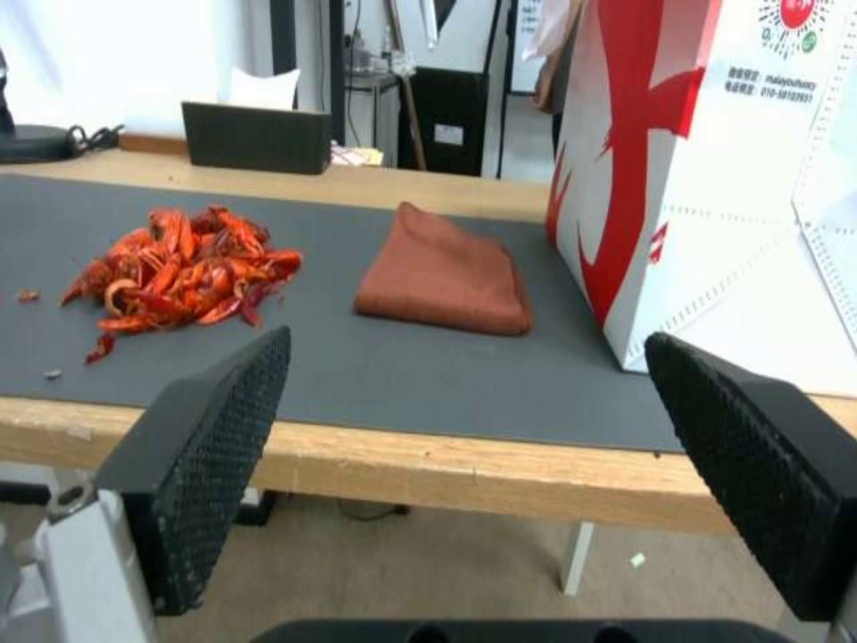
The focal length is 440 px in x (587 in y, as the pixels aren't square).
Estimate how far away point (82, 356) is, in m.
0.293
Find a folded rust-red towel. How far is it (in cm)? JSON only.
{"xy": [442, 271], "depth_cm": 41.1}
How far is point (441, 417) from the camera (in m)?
0.278
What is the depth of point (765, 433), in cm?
8.2
